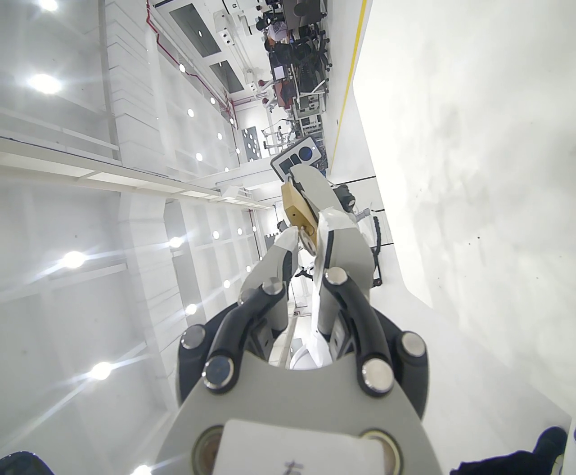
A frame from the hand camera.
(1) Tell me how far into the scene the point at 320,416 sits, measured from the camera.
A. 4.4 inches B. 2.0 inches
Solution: B
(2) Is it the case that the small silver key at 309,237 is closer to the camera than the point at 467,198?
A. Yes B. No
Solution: A
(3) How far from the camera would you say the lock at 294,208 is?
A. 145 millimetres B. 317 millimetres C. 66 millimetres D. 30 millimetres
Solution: A
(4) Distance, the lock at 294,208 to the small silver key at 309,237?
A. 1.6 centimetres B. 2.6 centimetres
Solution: B
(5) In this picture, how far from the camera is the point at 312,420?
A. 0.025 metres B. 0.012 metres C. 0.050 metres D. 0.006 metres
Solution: C
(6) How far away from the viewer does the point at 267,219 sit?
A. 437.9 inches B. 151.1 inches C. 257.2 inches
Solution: C
